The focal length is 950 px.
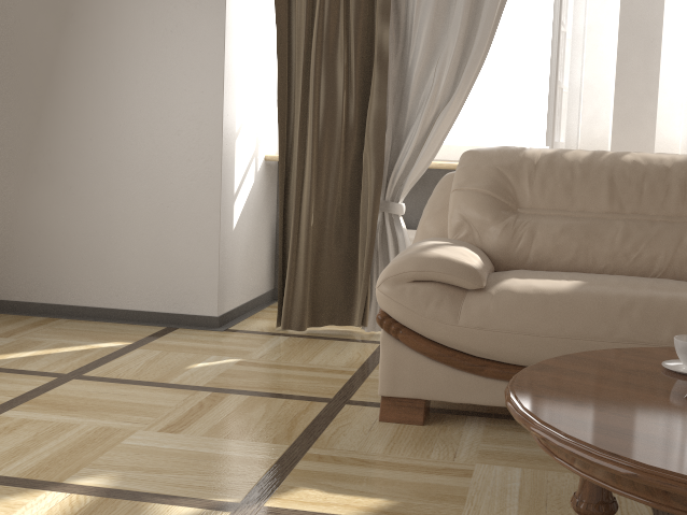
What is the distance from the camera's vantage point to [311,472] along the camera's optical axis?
8.50 feet

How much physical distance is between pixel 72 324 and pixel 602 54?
2.91 metres

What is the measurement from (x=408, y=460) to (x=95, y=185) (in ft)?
7.89

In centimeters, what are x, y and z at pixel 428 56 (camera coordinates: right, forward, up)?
(38, 427, 91)

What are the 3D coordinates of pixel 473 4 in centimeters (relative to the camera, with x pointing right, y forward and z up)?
(58, 423, 113)

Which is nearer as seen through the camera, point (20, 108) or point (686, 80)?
point (20, 108)

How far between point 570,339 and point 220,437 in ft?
3.58

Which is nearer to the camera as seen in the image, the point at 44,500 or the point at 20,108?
the point at 44,500

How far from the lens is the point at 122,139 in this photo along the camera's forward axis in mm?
4429

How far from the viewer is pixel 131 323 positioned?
14.7 ft

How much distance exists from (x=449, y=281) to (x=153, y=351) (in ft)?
4.96

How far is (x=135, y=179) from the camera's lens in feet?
14.6

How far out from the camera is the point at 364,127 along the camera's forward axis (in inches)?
172

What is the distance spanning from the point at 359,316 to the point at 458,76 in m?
1.18

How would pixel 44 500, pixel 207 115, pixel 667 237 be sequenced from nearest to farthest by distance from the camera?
pixel 44 500, pixel 667 237, pixel 207 115

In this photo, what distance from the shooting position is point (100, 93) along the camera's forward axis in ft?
14.5

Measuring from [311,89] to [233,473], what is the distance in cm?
219

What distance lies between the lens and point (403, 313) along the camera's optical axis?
9.79 ft

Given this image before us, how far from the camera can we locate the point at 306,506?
235 cm

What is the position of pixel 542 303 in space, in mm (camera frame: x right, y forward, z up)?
(609, 2916, -142)

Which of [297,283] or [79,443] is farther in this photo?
[297,283]

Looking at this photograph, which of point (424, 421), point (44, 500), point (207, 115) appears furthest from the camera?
point (207, 115)

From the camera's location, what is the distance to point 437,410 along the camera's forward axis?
3.23 m
